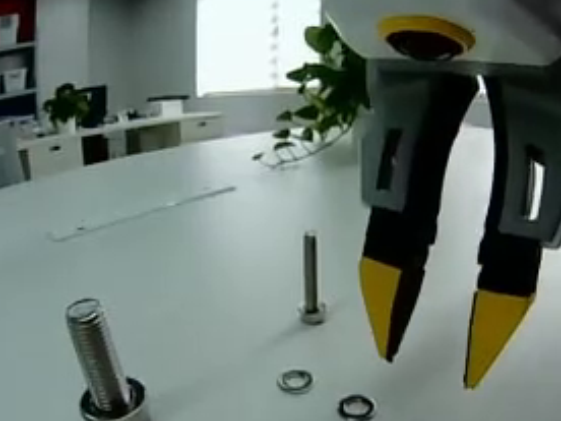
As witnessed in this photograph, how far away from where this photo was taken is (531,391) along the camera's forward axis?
0.188 metres

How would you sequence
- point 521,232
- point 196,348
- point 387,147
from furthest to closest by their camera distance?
point 196,348 > point 387,147 > point 521,232

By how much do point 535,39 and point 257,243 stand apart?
35.7cm

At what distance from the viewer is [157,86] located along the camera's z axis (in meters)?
5.226

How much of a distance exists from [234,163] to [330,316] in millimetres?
666

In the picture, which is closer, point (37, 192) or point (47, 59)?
point (37, 192)

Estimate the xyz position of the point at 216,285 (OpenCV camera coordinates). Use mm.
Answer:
(-53, 60, 343)

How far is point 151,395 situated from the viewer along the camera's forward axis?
0.211 m

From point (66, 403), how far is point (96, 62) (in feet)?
20.345

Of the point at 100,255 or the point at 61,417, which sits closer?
the point at 61,417

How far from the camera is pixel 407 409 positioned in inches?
7.44

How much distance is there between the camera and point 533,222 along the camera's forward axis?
13.6 cm

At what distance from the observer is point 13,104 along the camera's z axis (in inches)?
192.67

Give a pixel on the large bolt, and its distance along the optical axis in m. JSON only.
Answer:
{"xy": [98, 375], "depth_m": 0.172}

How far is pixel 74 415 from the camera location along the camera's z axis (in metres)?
0.192

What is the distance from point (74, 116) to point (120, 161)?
2.264 metres

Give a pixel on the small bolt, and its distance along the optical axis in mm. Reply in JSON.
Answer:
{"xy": [309, 277], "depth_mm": 272}

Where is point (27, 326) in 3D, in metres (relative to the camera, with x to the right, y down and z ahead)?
(-0.202, 0.082, 0.286)

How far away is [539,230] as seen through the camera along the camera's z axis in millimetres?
134
